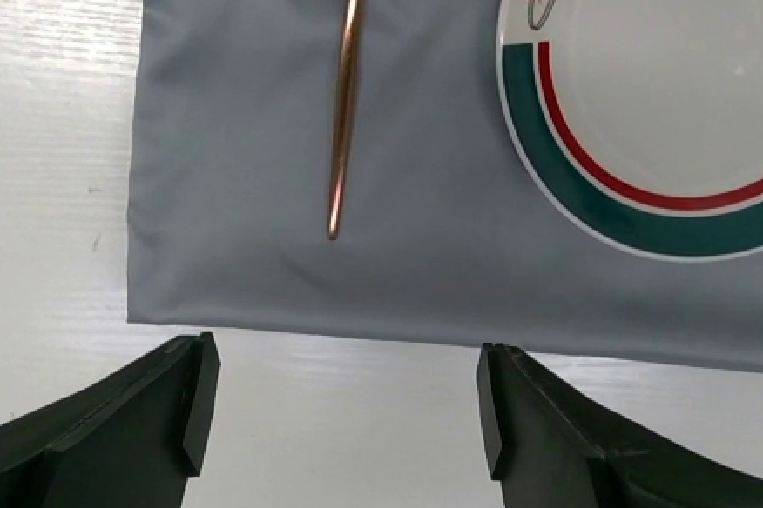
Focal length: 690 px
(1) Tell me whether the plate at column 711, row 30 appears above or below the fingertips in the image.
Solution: In the image, the plate at column 711, row 30 is above the fingertips.
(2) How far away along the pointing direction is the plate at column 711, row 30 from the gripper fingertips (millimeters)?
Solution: Approximately 194 mm.
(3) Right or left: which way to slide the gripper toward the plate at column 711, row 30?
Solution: I'd say right.
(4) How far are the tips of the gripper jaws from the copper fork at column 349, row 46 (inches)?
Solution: approx 7.4 in
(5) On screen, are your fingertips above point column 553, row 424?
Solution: Yes.
